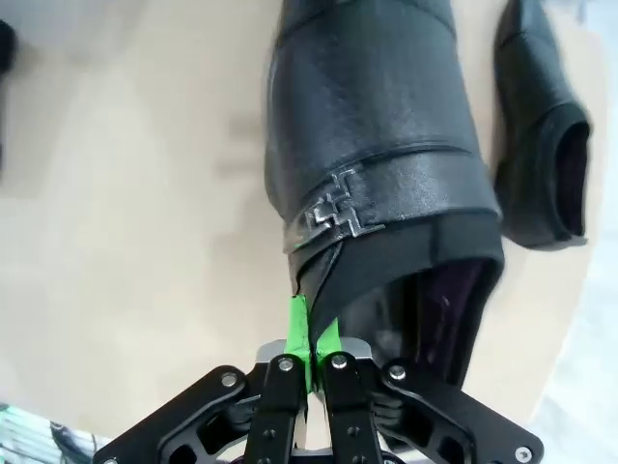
1. Which is nearer to the camera, would you say: the held shoe near (378,164) or the surface at (32,421)? Reply in plain English.
That's the held shoe near (378,164).
2. Which is nearer to the camera, would you say: the surface at (370,181) or the surface at (14,276)? Reply in plain English.
That's the surface at (370,181).
3. Which is nearer to the camera, would you say: the surface at (481,164) or the surface at (258,251)? Reply in plain English.
That's the surface at (481,164).
4. Depth reading at the surface at (180,60)? Use mm. Reply in plain English.
Roughly 261 mm from the viewpoint.
5. Calculate the distance from the surface at (258,251) to the surface at (370,181). Use mm. Reply in plain English.
Close to 208 mm.
6. If I drew a straight line from the surface at (32,421) to the held shoe near (378,164), how long would it be? Use mm. Reply in plain English.
Around 781 mm, point to point.
